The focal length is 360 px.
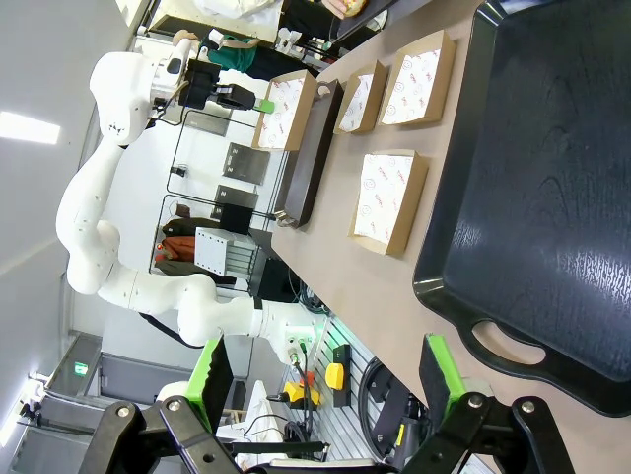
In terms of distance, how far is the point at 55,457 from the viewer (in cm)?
210.5

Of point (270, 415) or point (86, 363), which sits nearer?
point (270, 415)

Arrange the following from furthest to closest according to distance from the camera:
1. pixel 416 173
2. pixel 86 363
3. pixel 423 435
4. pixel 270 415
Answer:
pixel 86 363 > pixel 270 415 > pixel 423 435 > pixel 416 173

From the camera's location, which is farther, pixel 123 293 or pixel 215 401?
pixel 123 293

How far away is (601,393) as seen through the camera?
0.17 meters

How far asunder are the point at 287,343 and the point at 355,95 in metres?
0.68

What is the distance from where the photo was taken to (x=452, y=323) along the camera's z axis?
326 mm

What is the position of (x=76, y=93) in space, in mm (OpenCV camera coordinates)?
(-2285, -1447, 2644)

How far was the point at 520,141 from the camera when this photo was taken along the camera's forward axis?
0.31 meters

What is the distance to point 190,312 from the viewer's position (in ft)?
2.91

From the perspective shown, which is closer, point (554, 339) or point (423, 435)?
point (554, 339)

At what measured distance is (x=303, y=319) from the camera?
101.3cm

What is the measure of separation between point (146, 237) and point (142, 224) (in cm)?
15.9

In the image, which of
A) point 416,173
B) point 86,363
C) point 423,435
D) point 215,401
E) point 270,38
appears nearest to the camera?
point 215,401

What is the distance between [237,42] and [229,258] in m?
1.62

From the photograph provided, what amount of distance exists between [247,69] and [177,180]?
1877 millimetres

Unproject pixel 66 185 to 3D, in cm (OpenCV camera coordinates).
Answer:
(-257.0, -62.1, 301.6)

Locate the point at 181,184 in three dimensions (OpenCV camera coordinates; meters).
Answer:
(-1.584, -0.722, 3.971)

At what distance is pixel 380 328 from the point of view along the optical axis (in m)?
0.49

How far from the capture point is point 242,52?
94.88 inches

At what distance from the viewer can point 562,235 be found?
24.9cm

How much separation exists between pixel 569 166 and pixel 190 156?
420.3cm

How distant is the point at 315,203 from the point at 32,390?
3.44 metres
